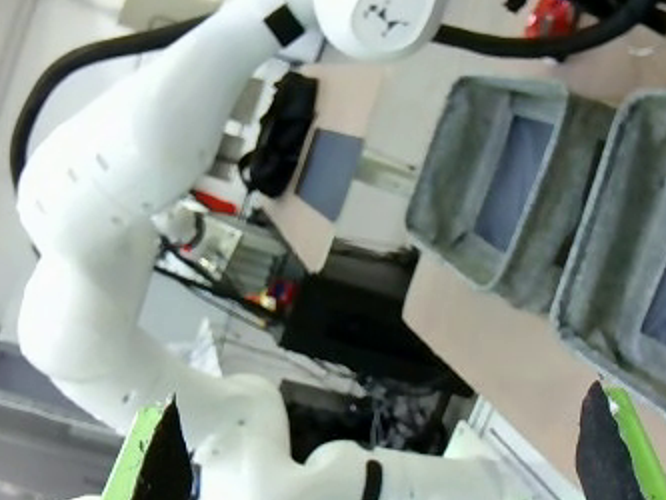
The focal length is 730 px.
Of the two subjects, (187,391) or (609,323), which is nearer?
(609,323)

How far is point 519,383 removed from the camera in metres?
0.746

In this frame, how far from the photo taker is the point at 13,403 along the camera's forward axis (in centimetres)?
519.1

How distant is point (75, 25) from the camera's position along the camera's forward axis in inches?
217.68

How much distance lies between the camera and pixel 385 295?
204.3 centimetres

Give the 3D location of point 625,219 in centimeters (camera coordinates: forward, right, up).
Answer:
(59.2, 25.0, 2.5)

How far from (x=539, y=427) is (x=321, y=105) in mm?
1946

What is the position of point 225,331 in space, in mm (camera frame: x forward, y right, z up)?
(2989, -447, -337)

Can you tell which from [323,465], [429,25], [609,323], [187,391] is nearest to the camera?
[429,25]

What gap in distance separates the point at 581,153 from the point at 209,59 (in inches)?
14.03

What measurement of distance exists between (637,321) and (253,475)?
453 mm

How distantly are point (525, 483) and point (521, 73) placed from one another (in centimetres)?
53.7

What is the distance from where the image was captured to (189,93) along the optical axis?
53.5 cm

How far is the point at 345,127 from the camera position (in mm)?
2187

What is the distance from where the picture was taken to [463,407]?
2.326 meters

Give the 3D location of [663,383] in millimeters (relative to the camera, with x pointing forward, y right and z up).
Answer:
(532, 261, -107)

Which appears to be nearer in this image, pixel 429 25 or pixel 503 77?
pixel 429 25

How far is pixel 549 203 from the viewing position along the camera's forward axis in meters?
0.664

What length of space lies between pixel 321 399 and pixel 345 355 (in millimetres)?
1014

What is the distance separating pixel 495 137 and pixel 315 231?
1.294m

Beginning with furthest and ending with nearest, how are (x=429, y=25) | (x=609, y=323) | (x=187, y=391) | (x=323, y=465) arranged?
(x=323, y=465)
(x=187, y=391)
(x=609, y=323)
(x=429, y=25)

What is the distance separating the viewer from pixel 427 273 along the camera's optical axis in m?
1.031
